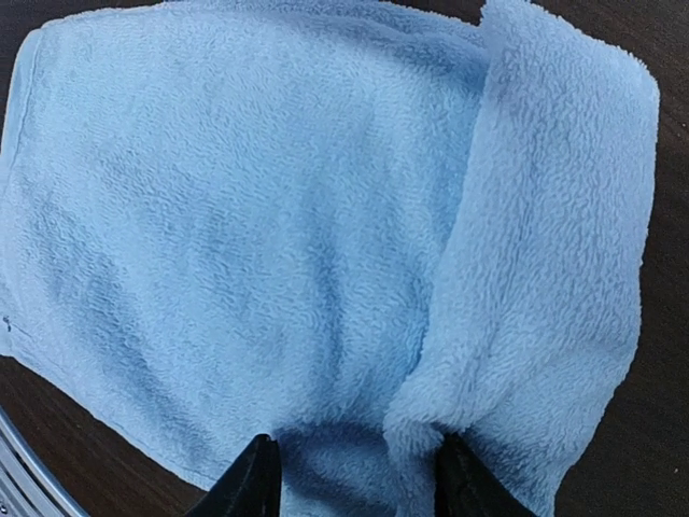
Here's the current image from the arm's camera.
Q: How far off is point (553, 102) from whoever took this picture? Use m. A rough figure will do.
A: 0.07m
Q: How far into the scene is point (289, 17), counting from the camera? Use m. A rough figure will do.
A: 0.10m
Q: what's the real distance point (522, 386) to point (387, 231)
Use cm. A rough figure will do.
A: 5cm
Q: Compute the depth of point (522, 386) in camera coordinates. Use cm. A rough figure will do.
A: 7cm
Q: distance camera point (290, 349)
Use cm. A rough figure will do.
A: 9cm
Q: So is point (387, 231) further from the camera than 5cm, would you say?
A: yes
